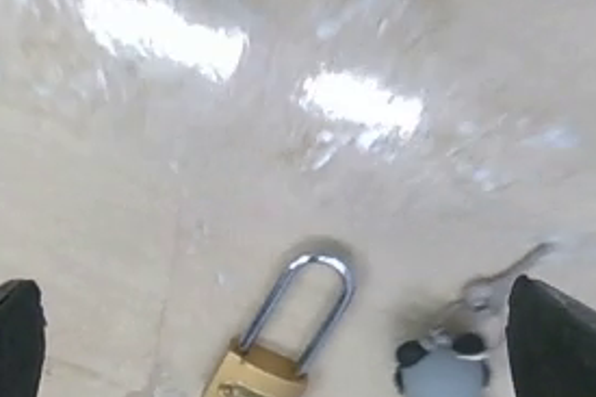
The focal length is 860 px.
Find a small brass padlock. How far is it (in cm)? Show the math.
Location: (256, 387)
Edge pixels: (252, 320), (313, 358)
Size in pixels = sqrt((313 - 252)^2 + (358 - 320)^2) = 72 px
Physical size: about 2.5 cm
Depth = focal length * physical size / size in pixels = 860 * 2.5 / 72 = 29.9 cm
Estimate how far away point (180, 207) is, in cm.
27.3
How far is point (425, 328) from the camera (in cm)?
28.8
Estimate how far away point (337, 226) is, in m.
0.27
